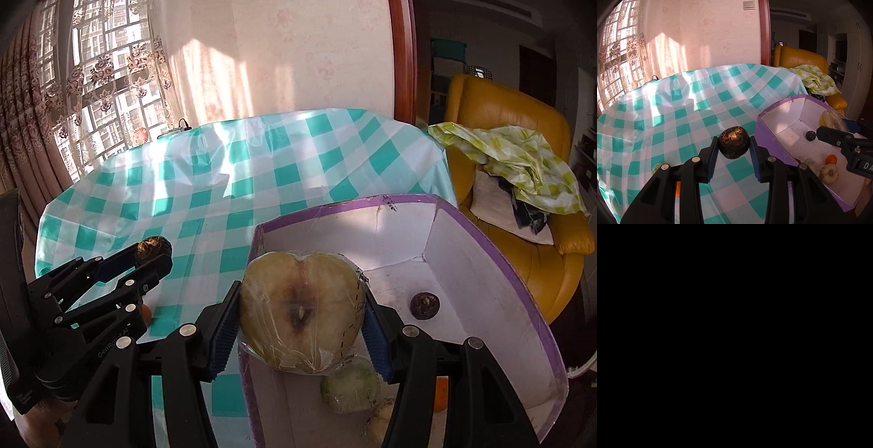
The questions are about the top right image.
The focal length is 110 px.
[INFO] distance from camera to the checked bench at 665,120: 0.402 m
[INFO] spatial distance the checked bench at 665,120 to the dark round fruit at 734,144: 0.424 m
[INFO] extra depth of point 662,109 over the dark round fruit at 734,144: 0.320 m
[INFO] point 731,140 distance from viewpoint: 0.107 m
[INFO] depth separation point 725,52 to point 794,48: 0.300 m
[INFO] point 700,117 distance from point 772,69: 0.383 m
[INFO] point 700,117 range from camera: 0.420 m
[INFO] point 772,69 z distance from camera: 0.435 m
